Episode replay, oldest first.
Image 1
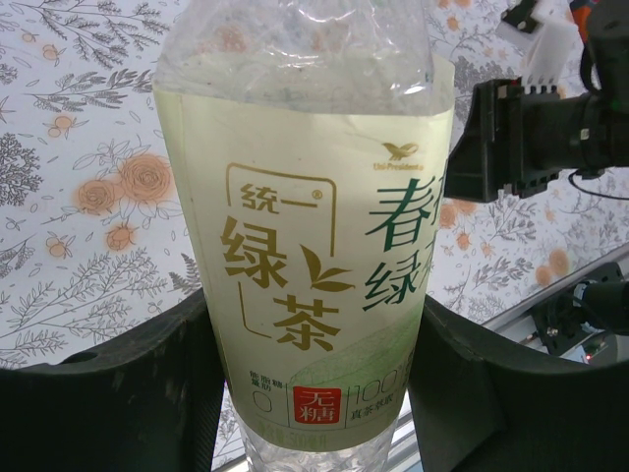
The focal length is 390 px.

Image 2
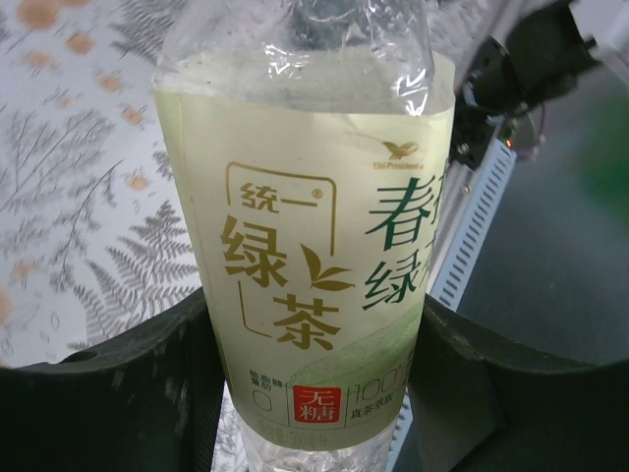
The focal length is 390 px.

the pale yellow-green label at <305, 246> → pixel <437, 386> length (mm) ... 52
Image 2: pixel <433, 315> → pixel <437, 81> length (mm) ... 60
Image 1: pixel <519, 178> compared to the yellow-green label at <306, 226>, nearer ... yellow-green label at <306, 226>
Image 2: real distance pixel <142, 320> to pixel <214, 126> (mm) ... 302
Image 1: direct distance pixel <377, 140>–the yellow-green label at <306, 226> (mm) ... 19
